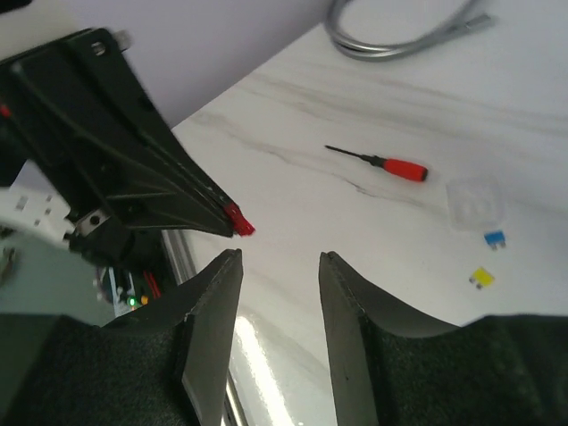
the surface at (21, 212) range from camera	43.1 centimetres
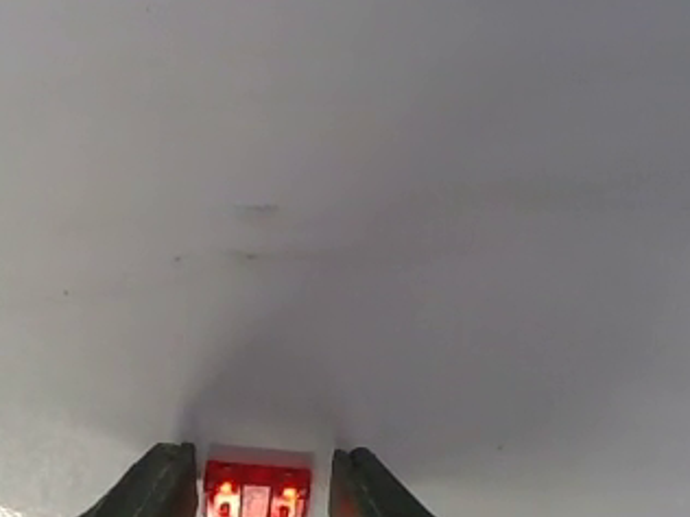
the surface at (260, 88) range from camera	13.2 centimetres
